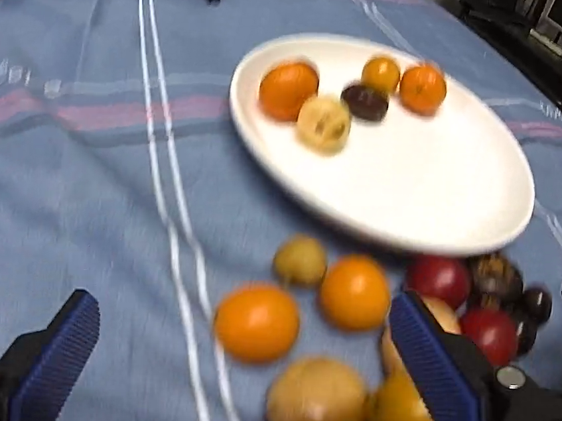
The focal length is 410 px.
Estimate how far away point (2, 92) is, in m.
0.285
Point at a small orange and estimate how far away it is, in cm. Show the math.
Location: (284, 88)
Endpoints: (267, 115), (306, 62)
Apparent span = sqrt((306 - 267)^2 + (115 - 62)^2) = 66 px
Physical span: about 5.0 cm
Depth = focal length * physical span / apparent span = 410 * 5.0 / 66 = 31.1 cm
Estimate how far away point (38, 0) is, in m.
0.432
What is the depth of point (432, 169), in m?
0.302
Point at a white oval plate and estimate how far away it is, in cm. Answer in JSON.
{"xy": [447, 183], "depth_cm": 29.2}
